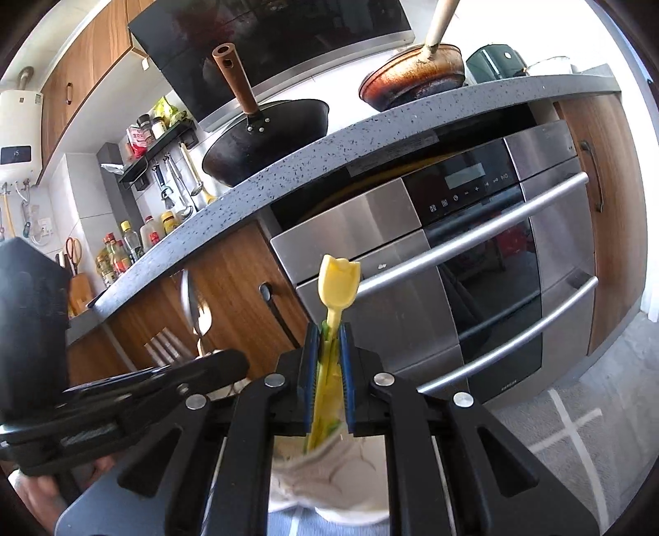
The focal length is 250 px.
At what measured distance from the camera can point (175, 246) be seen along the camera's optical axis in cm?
32.6

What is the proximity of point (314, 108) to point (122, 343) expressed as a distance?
2.301ft

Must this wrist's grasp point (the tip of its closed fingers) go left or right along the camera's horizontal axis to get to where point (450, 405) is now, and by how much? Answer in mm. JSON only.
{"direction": "right", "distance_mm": 37}

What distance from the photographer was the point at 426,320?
0.37m

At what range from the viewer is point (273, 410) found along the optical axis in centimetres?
6.9

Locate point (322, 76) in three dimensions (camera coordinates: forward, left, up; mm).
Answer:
(740, 14, 720)

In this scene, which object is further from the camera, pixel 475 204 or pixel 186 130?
pixel 186 130

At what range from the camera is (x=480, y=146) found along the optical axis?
291 mm

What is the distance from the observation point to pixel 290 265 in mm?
354

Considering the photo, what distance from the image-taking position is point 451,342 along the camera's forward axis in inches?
14.78

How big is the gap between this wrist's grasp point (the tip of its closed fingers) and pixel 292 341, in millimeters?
251

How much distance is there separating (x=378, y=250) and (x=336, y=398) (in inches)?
10.21

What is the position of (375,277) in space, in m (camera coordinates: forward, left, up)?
(0.313, -0.061, -0.009)

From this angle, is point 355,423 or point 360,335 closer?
point 355,423

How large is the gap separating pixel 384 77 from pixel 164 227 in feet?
3.00

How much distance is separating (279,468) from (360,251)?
0.28 meters

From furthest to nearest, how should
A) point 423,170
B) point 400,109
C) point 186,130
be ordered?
point 186,130, point 423,170, point 400,109

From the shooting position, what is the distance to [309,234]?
34.1cm

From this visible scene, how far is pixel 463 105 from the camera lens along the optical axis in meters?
0.25

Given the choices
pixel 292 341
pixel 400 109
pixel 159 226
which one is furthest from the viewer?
pixel 159 226

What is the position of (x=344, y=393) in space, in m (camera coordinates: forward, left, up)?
(0.077, -0.006, -0.041)

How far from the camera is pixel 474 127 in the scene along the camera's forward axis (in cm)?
36.7

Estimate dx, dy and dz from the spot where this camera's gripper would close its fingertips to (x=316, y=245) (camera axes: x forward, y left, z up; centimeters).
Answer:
(21.5, 1.5, 7.1)

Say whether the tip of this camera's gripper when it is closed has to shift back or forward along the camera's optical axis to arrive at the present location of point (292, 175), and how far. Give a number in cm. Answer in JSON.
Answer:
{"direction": "forward", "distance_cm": 16.3}

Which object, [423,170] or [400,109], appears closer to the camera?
[400,109]

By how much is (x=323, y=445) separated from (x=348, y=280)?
0.270 feet

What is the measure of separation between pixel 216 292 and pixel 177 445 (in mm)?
354
